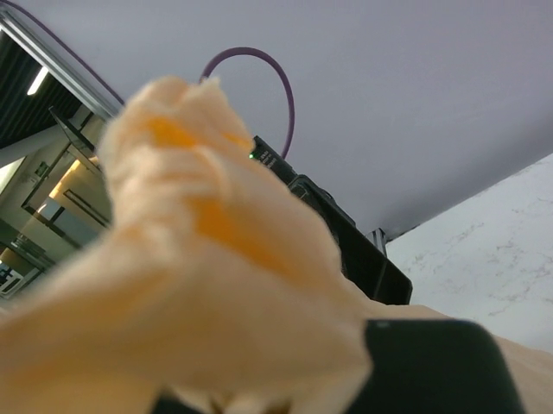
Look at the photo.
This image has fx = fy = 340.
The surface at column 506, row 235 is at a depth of 55.8 cm.
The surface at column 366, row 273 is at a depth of 19.6 cm.
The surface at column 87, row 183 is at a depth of 462.0 cm.
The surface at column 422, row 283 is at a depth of 61.7 cm.
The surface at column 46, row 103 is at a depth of 407.6 cm.
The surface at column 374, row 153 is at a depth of 74.2 cm.
